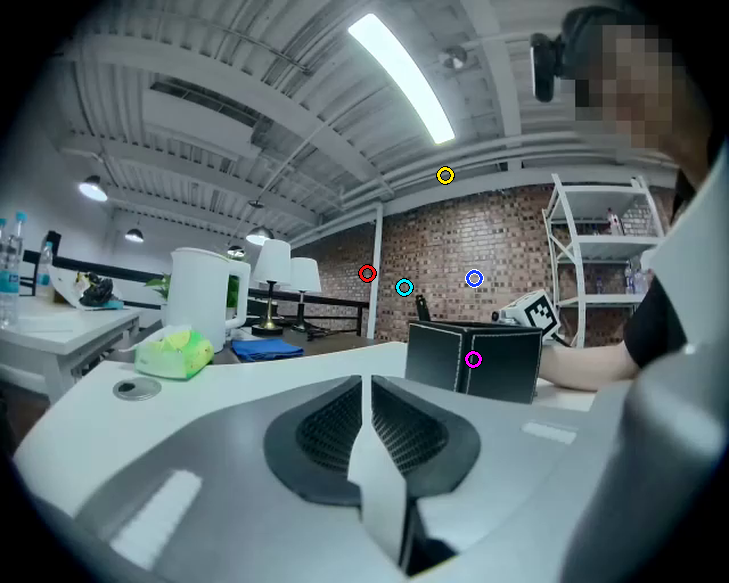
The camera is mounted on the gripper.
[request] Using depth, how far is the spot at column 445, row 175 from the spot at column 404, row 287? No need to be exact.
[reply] 5 ft
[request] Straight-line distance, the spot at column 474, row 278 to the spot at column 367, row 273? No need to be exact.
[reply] 5 ft
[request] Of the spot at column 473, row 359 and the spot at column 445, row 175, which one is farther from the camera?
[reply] the spot at column 445, row 175
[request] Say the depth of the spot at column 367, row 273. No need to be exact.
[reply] 9 ft
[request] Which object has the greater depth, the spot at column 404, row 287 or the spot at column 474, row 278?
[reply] the spot at column 404, row 287
